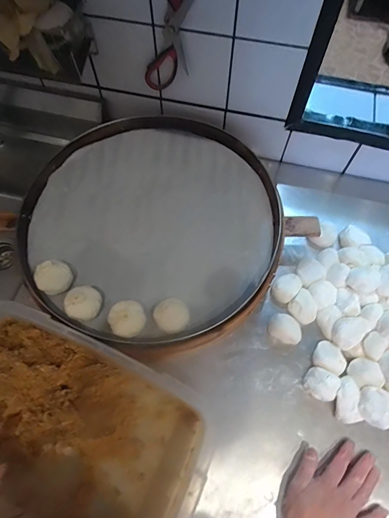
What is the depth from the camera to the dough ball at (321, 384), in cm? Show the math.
Edges: (303, 377), (336, 394)
Physical span parallel to the image plane ≈ 6.3 cm
Span in pixels = √((336 − 303)² + (394 − 377)²) = 37 px
Focal length ≈ 310 px
Depth = focal length × physical span ÷ span in pixels = 310 × 6.3 ÷ 37 = 52.8 cm
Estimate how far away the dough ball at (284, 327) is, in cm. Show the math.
Edges: (267, 328), (301, 328)
Physical span parallel to the image plane ≈ 6.4 cm
Span in pixels = 301 − 267 = 34 px
Depth = focal length × physical span ÷ span in pixels = 310 × 6.4 ÷ 34 = 58.4 cm
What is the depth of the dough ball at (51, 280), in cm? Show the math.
Edges: (33, 277), (73, 277)
Physical span parallel to the image plane ≈ 7.0 cm
Span in pixels = 73 − 33 = 40 px
Depth = focal length × physical span ÷ span in pixels = 310 × 7.0 ÷ 40 = 54.2 cm
